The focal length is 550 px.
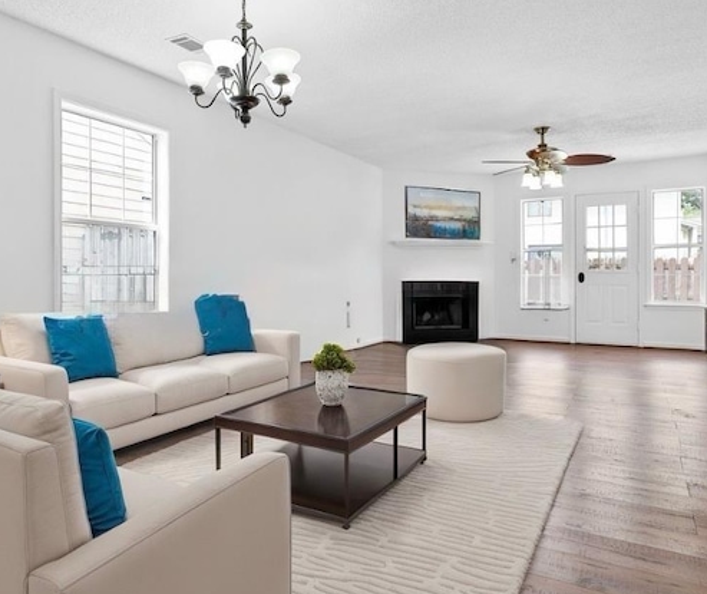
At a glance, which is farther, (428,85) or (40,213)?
(428,85)

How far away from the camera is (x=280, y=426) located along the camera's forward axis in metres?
2.53

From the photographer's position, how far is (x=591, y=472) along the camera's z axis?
10.2 feet

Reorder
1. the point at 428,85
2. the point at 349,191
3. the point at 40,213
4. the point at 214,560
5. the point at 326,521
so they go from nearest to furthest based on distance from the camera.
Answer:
the point at 214,560
the point at 326,521
the point at 40,213
the point at 428,85
the point at 349,191

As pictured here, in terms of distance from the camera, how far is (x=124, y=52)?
403 cm

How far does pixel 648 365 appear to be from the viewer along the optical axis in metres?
6.69

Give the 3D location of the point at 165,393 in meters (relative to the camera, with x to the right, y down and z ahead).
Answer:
(-1.17, 0.60, 3.34)

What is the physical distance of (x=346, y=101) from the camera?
528 centimetres

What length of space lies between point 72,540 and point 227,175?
4.68 meters

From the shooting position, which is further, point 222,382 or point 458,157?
point 458,157

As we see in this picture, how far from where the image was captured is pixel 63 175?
400 cm

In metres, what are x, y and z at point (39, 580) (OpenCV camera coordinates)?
(-0.56, 0.51, 0.96)

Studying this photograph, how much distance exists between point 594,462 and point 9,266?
12.8 feet

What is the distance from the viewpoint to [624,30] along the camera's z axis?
380 centimetres

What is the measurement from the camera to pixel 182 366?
384 centimetres

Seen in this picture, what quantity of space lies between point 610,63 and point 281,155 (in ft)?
11.0

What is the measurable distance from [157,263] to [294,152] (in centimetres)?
239

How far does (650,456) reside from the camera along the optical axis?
3.37 meters

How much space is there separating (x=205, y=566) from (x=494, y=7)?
11.5 ft

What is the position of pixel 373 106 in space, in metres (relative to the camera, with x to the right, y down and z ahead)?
(0.20, -1.91, 5.48)

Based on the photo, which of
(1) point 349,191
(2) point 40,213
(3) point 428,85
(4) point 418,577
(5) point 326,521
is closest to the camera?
(4) point 418,577

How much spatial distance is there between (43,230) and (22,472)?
10.8ft

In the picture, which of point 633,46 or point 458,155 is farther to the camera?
point 458,155
